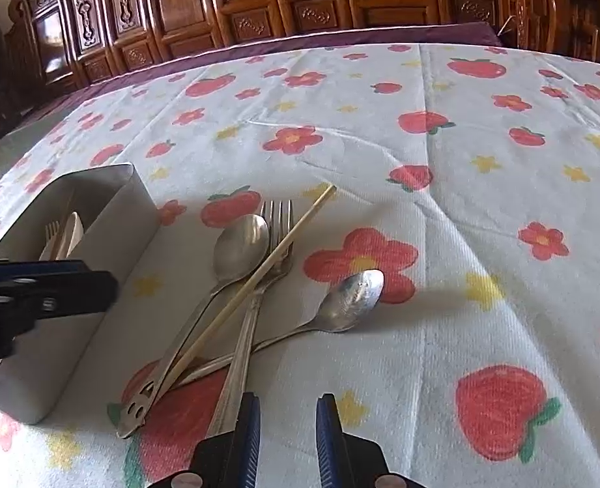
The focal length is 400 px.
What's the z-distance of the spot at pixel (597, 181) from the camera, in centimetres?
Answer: 26.4 centimetres.
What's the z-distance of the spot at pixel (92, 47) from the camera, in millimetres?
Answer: 1378 millimetres.
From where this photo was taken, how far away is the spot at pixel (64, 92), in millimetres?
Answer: 1526 millimetres.
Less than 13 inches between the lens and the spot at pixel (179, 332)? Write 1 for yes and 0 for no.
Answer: 1
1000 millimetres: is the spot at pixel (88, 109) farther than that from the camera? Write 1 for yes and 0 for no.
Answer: 0
